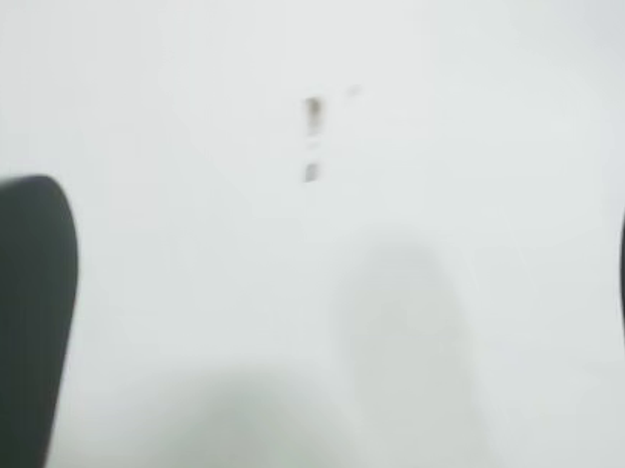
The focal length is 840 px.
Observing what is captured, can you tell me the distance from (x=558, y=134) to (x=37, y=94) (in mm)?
150

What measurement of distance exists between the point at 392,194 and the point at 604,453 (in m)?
0.080

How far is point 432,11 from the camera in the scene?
0.224 meters

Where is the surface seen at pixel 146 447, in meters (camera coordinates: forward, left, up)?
(0.205, 0.040, -0.052)

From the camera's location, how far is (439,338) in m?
0.192

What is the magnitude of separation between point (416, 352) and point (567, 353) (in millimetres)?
34

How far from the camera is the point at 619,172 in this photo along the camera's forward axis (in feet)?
0.635

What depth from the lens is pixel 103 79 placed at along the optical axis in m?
0.249

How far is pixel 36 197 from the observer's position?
102 millimetres

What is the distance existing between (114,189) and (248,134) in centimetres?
4.0

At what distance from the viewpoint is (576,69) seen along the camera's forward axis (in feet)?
0.676

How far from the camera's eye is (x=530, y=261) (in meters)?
0.193

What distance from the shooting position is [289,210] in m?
0.215

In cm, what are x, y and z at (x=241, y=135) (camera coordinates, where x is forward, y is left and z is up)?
(22.8, 1.8, 2.6)

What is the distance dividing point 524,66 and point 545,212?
4.0cm

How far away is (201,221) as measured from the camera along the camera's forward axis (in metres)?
0.222

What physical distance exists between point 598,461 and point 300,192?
9.7 cm

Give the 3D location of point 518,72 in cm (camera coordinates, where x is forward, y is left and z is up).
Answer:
(21.0, -5.2, 4.1)

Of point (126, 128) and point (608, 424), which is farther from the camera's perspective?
point (126, 128)
